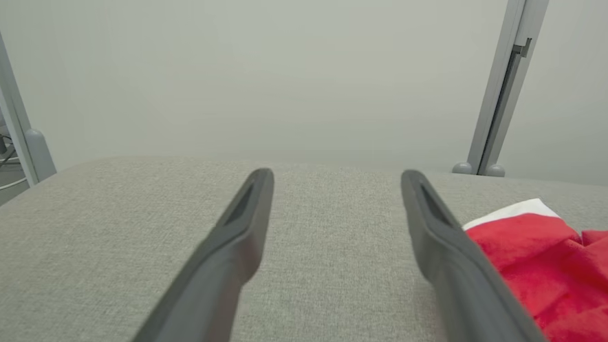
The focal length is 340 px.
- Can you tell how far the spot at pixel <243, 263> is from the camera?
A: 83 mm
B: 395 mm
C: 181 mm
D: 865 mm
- A
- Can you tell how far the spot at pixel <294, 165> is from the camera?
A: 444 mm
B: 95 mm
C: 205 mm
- A
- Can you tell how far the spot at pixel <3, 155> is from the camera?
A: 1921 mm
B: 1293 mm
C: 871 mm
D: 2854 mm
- B
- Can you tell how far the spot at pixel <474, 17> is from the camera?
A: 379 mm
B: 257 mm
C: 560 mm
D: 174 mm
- C
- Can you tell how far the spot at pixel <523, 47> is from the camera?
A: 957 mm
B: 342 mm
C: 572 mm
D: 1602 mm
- C
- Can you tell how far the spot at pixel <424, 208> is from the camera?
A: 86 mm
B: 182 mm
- A
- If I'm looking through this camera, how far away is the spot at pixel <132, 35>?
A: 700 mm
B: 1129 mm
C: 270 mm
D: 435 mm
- A
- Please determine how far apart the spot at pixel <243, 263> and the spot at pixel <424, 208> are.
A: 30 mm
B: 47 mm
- B
